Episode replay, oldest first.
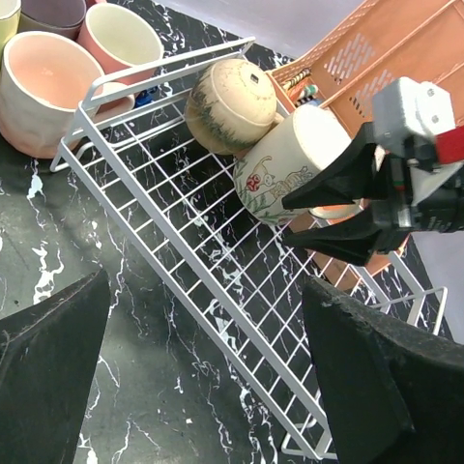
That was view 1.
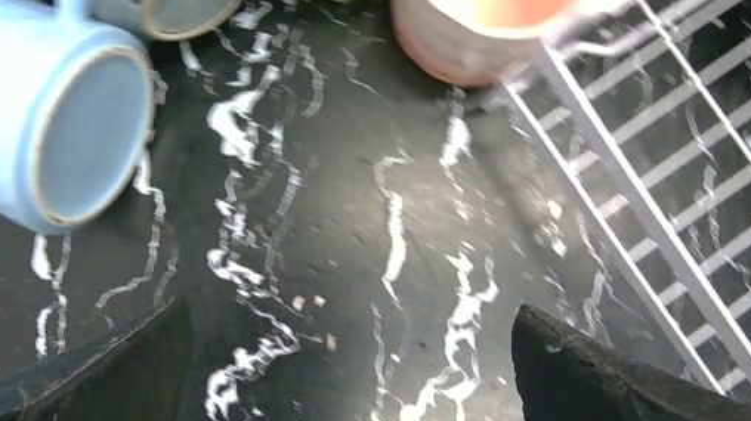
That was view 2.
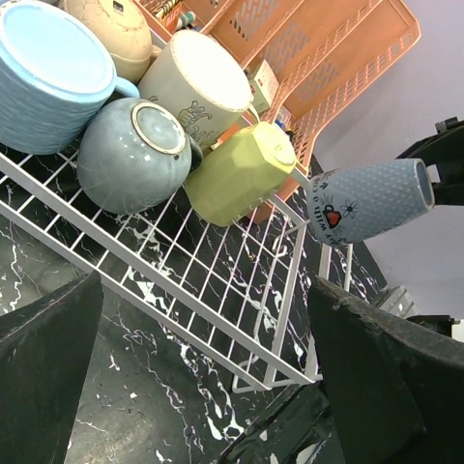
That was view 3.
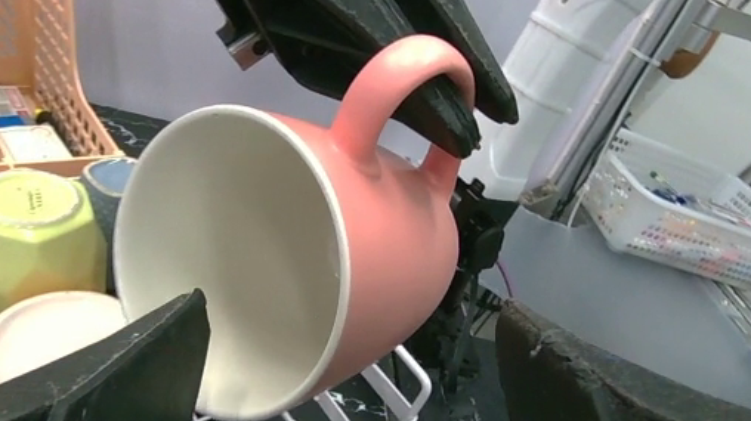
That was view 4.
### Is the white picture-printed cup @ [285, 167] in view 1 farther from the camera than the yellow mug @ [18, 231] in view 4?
yes

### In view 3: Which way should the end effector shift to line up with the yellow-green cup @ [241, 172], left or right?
right

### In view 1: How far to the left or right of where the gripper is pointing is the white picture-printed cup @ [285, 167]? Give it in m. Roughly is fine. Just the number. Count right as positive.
0.08

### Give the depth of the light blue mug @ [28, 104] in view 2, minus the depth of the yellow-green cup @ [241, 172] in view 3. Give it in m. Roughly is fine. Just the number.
-0.15

